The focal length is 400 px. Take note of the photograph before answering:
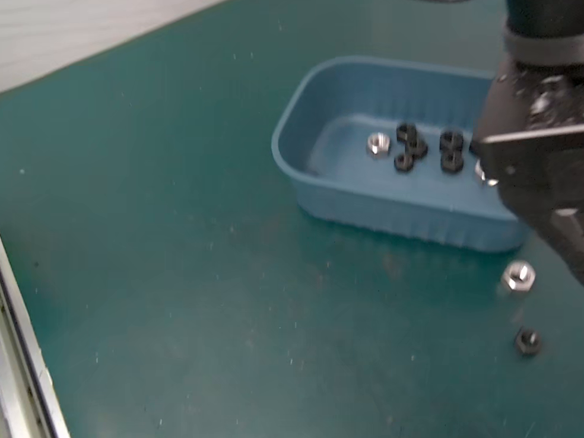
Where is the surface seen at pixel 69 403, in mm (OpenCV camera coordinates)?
(-160, 129, 319)

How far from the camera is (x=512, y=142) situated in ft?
0.37

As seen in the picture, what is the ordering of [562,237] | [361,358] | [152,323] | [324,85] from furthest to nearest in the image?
[324,85] → [152,323] → [361,358] → [562,237]

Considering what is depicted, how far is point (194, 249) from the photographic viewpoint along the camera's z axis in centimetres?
39.0

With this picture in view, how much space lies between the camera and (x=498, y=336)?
0.29 m

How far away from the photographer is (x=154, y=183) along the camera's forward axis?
0.45m

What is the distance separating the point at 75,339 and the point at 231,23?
1.542 feet

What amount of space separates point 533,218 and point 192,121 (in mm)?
438

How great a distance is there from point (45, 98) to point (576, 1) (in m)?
0.61

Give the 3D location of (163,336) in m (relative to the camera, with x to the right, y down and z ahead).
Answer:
(-0.100, 0.090, 0.340)

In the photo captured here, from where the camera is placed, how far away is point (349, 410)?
27.6 centimetres

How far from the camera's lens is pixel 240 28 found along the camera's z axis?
629 millimetres

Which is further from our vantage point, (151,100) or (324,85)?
(151,100)

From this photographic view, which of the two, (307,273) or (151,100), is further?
(151,100)

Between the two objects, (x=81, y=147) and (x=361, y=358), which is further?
(x=81, y=147)

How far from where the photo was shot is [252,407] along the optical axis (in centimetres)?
29.0

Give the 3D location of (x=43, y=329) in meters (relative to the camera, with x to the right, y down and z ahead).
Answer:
(-0.199, 0.087, 0.363)

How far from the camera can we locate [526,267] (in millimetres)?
313

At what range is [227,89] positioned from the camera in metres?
0.54

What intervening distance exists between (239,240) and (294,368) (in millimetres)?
132

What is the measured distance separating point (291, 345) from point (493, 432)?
161mm

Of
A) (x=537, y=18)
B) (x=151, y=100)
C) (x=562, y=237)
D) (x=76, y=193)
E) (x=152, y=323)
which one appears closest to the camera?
(x=537, y=18)

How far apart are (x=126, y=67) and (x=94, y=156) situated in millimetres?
163
